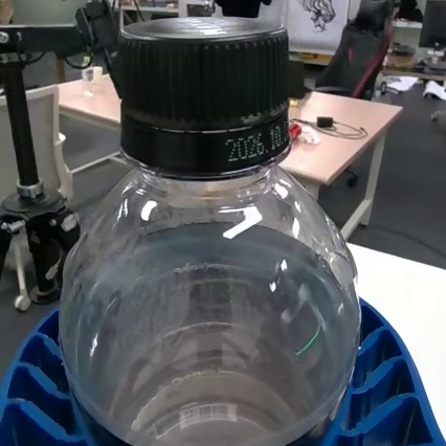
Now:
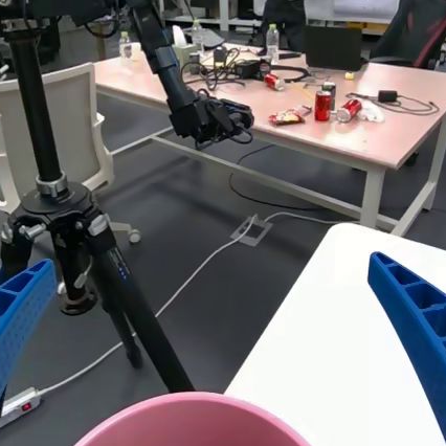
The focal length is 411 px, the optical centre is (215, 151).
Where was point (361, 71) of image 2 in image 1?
[305, 99]
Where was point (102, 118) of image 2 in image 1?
[63, 138]
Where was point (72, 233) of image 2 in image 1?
[47, 230]
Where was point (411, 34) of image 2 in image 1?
[351, 67]
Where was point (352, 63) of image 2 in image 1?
[296, 91]
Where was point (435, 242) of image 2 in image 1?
hidden
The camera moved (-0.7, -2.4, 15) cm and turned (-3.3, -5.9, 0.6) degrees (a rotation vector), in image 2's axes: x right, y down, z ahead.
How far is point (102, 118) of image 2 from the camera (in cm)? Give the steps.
Same point in image 1: (63, 138)
Lens distortion: small
Corrected for the turn = (63, 138) rotated by (3.3, 5.9, -0.6) degrees = (109, 116)
Parallax in x = 109 - 102 = 7 px, too small to triangulate
Depth by eye ≈ 185.3 cm
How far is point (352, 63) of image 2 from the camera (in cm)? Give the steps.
Same point in image 1: (296, 91)
Lens distortion: small
Corrected for the turn = (296, 91) rotated by (3.3, 5.9, -0.6) degrees = (341, 64)
Parallax in x = 341 - 352 = -11 px
Pixels from centre = 341 - 215 = 126 px
Depth = (focal length × move right - pixels from centre × move ahead) / parallax = (411 × (-0.7) - 126 × 15) / (-11) = (-287.7 - 1890) / (-11) = -2177.7 / (-11) = 198.0 cm
